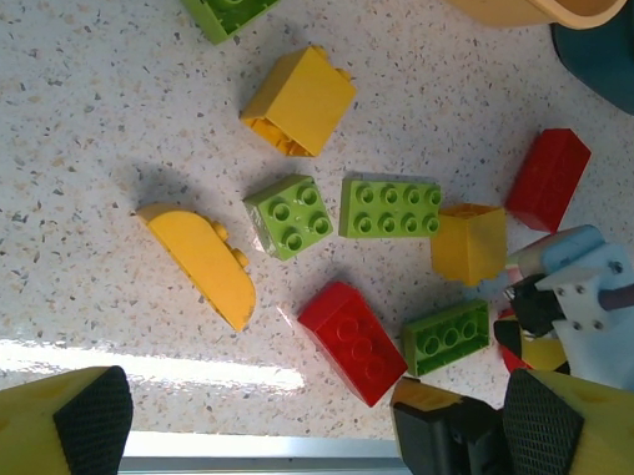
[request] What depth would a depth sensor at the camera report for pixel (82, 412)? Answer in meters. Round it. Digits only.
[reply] 0.08
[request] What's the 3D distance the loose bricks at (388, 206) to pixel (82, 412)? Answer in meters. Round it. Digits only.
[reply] 0.21
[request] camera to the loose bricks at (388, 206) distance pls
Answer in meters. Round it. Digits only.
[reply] 0.27
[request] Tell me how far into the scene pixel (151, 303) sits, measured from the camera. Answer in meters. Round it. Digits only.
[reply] 0.23
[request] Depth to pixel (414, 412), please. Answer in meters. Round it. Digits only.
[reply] 0.24
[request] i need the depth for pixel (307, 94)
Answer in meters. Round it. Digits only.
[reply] 0.21
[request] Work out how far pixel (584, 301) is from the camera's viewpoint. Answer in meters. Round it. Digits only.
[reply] 0.20
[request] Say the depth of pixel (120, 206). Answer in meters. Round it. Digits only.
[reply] 0.21
